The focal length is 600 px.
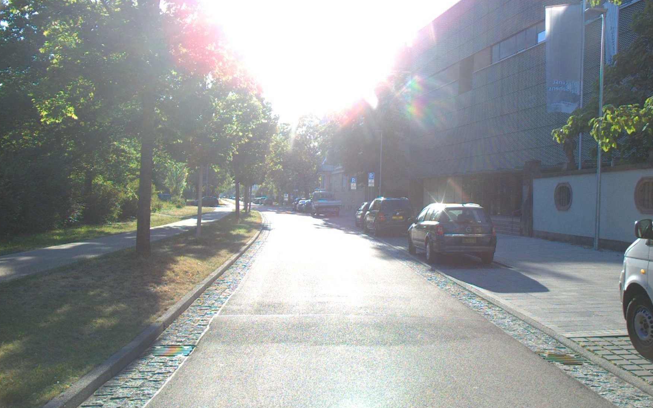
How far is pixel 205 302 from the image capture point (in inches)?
370

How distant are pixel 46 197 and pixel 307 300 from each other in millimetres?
12785

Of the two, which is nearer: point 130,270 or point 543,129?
point 130,270

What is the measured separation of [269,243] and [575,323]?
44.3 feet

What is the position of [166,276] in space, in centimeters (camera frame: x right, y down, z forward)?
(-283, 122, 1069)

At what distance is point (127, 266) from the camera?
10996mm

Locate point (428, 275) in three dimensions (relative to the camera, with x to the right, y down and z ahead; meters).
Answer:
(2.27, 1.51, 13.25)

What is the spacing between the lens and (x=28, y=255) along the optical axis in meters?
13.2

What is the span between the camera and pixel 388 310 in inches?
337

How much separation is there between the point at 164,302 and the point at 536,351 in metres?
5.16

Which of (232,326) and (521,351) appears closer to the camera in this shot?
(521,351)

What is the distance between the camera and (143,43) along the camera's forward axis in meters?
9.53

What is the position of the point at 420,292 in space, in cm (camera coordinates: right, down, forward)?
(166, 148, 1054)

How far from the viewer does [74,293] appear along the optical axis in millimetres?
8678

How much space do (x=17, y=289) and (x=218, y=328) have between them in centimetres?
326

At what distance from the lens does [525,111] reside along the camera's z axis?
34485 millimetres

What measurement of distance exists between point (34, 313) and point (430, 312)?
17.0 feet

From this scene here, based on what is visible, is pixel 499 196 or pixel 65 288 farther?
pixel 499 196

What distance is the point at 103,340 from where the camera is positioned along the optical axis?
6.47 meters

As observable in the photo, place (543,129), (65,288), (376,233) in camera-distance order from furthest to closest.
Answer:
(543,129), (376,233), (65,288)

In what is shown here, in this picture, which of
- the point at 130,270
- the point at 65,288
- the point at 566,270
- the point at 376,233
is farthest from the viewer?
the point at 376,233

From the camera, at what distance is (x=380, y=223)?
2561cm

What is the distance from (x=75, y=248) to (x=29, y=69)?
1203cm
